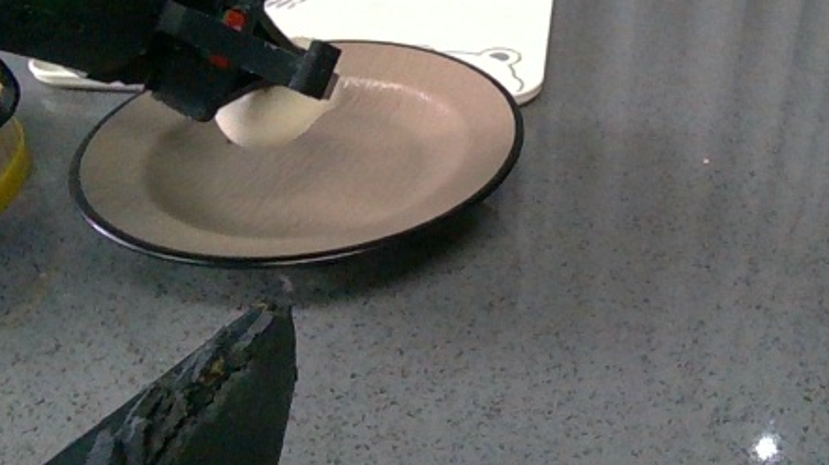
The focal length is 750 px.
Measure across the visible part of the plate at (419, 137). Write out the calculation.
Physical size ≈ 21.4 cm
Opposite edges: (87, 217), (515, 102)
Apparent size = √((515 − 87)² + (217 − 102)²) = 443 px
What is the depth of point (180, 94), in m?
0.301
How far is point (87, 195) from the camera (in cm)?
33.4
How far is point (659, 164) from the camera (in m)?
0.459
